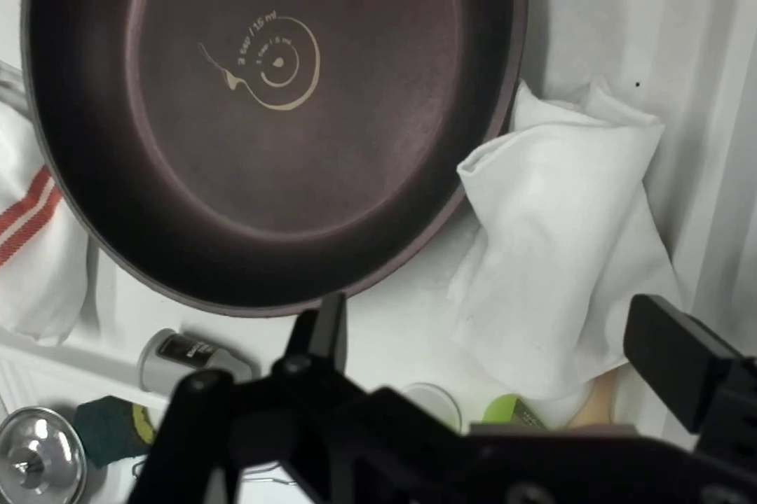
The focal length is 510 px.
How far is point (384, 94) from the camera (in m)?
0.312
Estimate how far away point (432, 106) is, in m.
0.303
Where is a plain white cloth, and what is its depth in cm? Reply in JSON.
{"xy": [565, 254], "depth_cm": 23.7}
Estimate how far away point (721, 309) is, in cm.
27.0
